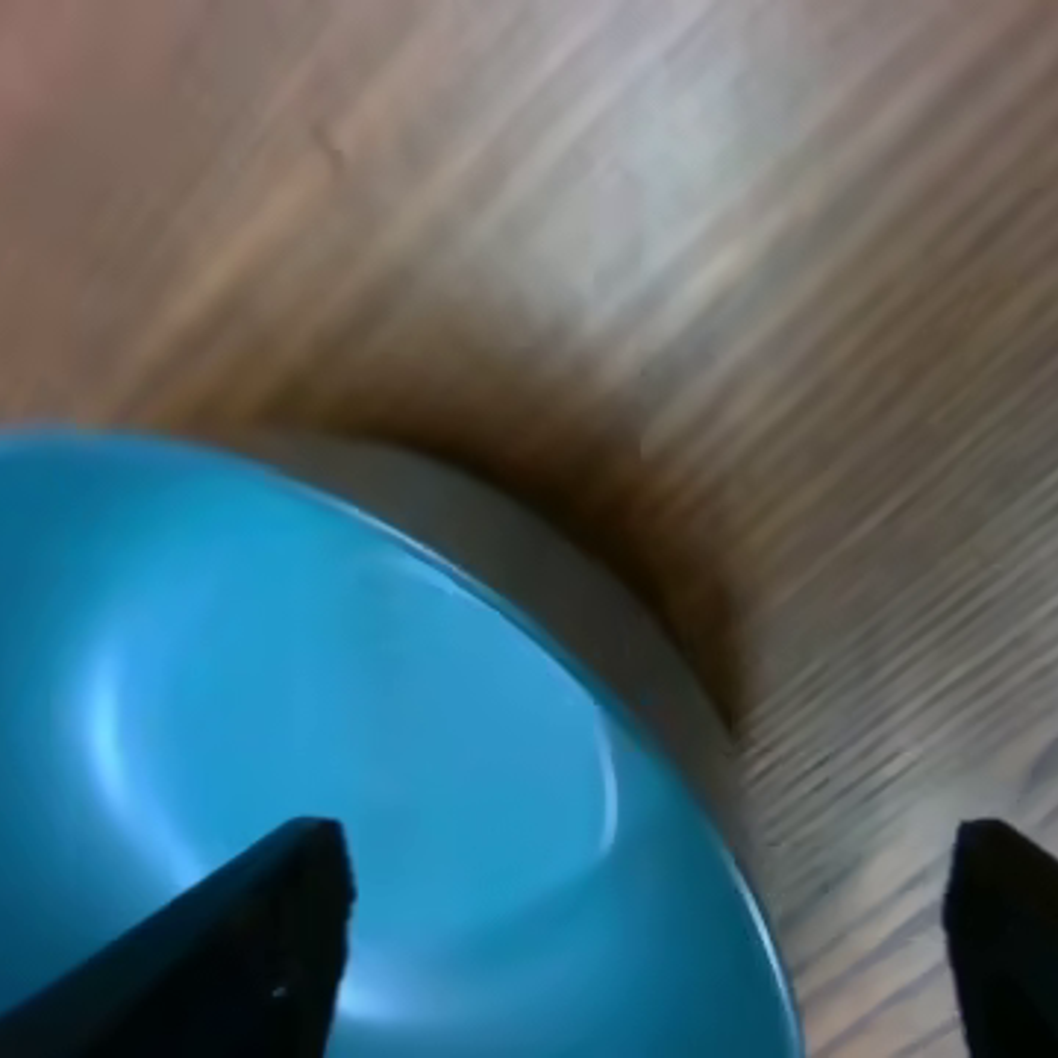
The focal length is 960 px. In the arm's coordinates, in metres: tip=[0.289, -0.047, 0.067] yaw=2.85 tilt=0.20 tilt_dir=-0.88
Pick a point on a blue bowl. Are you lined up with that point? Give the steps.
Blue bowl: pixel (142, 733)
Spot straight below the gripper: (706, 587)
Error right in the image ~ -0.111 m
Error up in the image ~ -0.037 m
Image right, in the arm's axes = (cos(yaw), sin(yaw)) = (cos(2.85), sin(2.85)) = (-0.958, 0.287)
Image up, in the arm's axes = (-sin(yaw), cos(yaw)) = (-0.287, -0.958)
Move = error right * image right + error up * image up = -0.111 * (-0.958, 0.287) + (-0.037) * (-0.287, -0.958) = (0.117, 0.004) m
Target = tip + move = (0.289, -0.047) + (0.117, 0.004) = (0.406, -0.043) m
Distance to move = sqrt(0.117**2 + 0.004**2) = 0.117 m
Lined up (within 0.02 m)? 0.117 >= 0.02, so no
